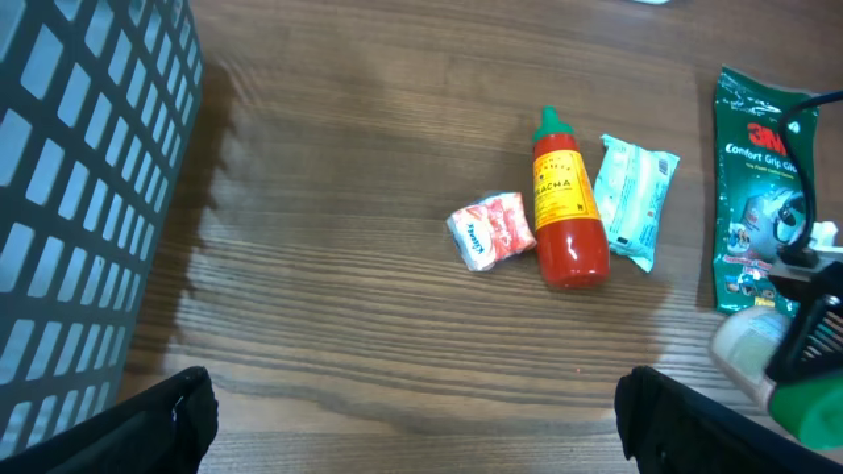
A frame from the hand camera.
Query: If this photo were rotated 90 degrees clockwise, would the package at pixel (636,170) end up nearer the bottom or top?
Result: Bottom
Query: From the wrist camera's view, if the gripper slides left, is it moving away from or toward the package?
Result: Away from
